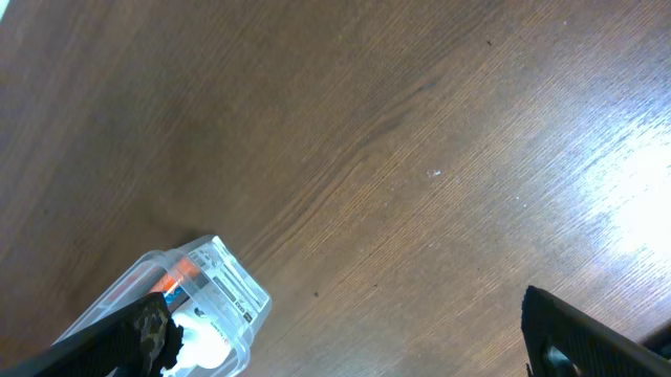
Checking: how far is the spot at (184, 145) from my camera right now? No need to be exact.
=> I'd say 15 inches.
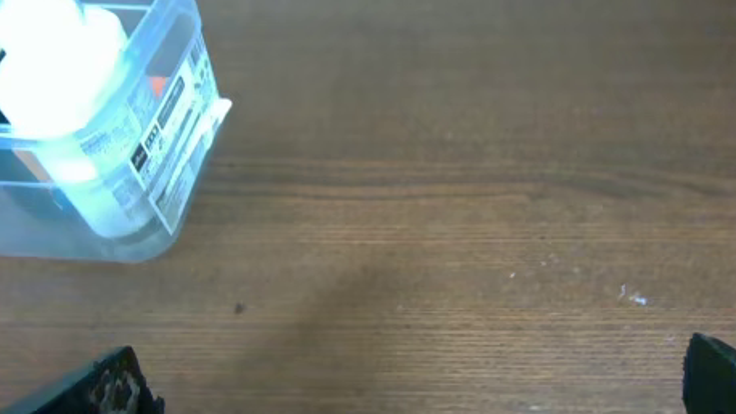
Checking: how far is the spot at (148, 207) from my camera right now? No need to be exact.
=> I'd say 9 inches.
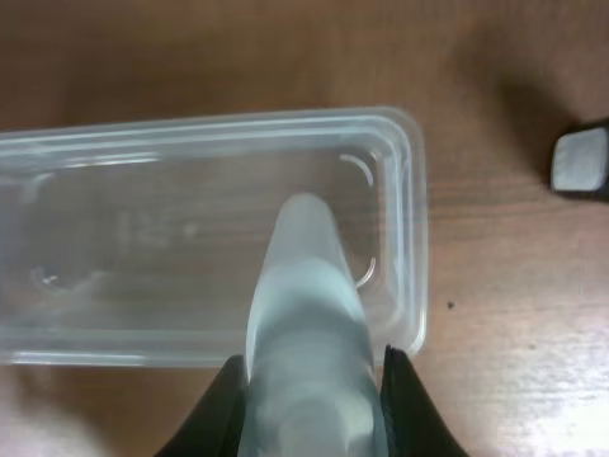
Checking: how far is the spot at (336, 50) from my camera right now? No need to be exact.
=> I'd say 12 inches.
